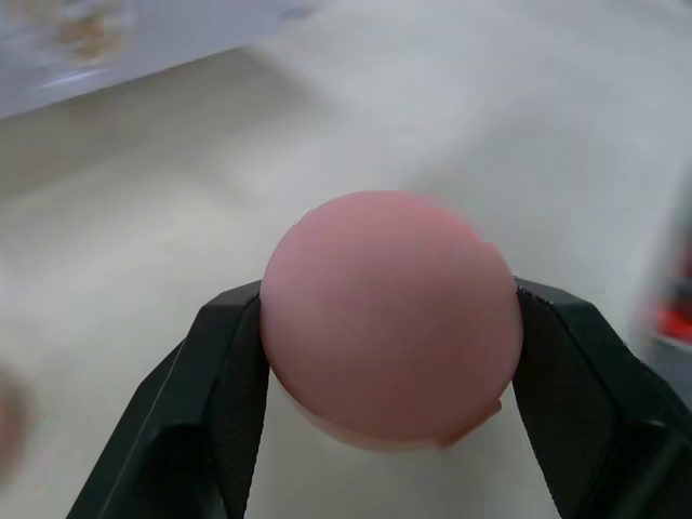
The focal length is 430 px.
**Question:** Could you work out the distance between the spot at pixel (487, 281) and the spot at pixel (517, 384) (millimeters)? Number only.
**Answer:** 23

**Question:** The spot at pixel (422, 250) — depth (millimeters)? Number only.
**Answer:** 85

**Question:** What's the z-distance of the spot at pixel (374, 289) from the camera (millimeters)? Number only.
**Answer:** 81

